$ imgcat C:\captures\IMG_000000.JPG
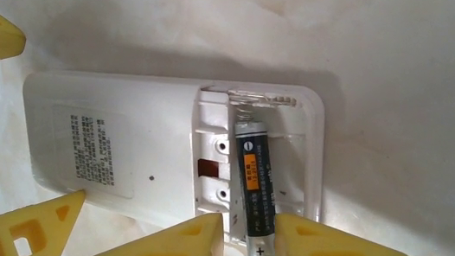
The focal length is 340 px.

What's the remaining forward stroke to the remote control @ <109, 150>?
34 mm.
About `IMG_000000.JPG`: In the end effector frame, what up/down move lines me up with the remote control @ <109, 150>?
Up 3 mm.
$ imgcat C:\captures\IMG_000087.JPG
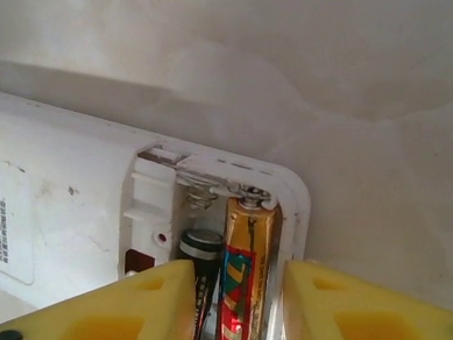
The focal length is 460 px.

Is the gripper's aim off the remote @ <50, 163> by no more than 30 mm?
No.
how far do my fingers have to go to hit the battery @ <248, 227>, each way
Right 2 mm / up 13 mm / forward 1 mm.
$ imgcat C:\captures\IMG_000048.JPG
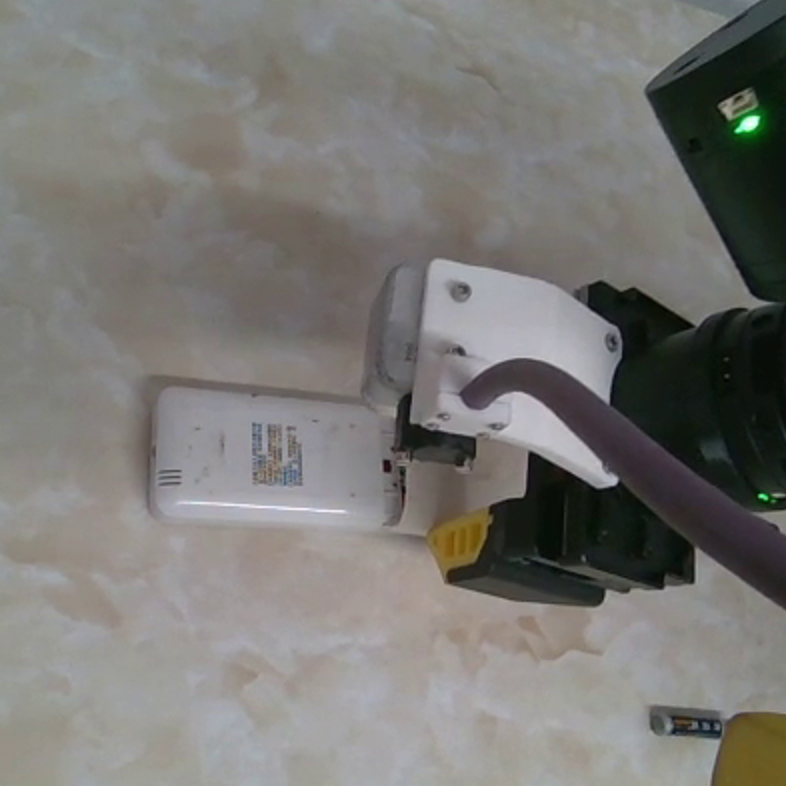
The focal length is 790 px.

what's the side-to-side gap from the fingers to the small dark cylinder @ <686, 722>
Right 165 mm.
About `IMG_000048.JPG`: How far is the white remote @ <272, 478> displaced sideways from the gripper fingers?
Left 20 mm.
